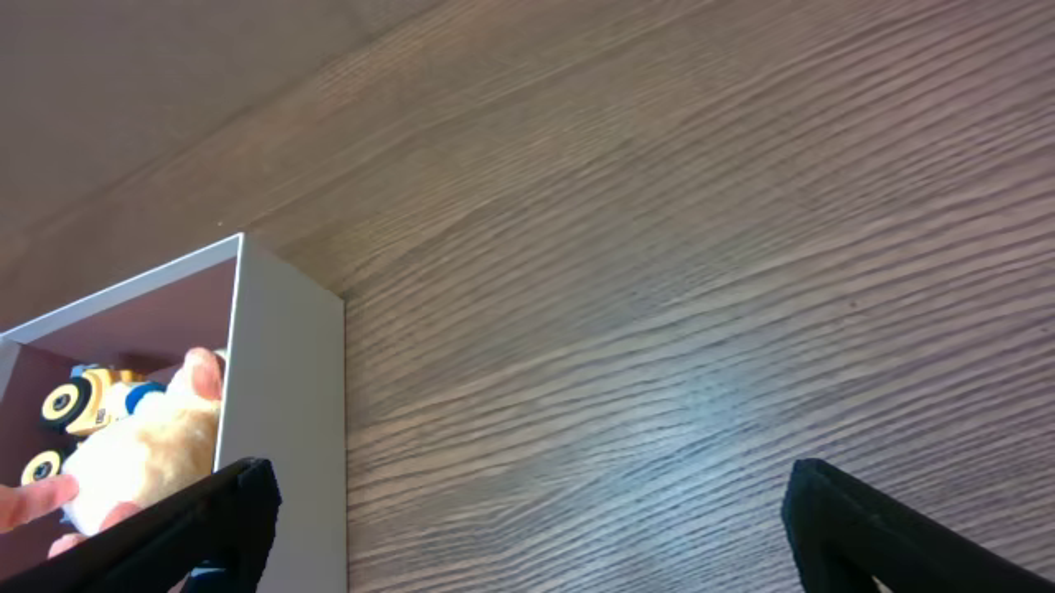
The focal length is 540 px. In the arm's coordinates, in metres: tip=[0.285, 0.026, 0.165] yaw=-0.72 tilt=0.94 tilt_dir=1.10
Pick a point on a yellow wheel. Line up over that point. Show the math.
Yellow wheel: at (68, 401)
Going straight down, the gripper lands at: (649, 537)
Gap right in the image: about -0.342 m
Gap up in the image: about 0.078 m
Image right, in the arm's axes = (cos(yaw), sin(yaw)) = (cos(-0.72), sin(-0.72)) = (0.752, -0.659)
Image up, in the arm's axes = (-sin(yaw), cos(yaw)) = (0.659, 0.752)
Move = gap right * image right + gap up * image up = -0.342 * (0.752, -0.659) + 0.078 * (0.659, 0.752) = (-0.206, 0.284) m
New position = tip + move = (0.285, 0.026) + (-0.206, 0.284) = (0.079, 0.310) m
Length of the move = sqrt((-0.206)^2 + 0.284^2) = 0.351 m
Already lined up (within 0.02 m)? 0.351 >= 0.02, so no
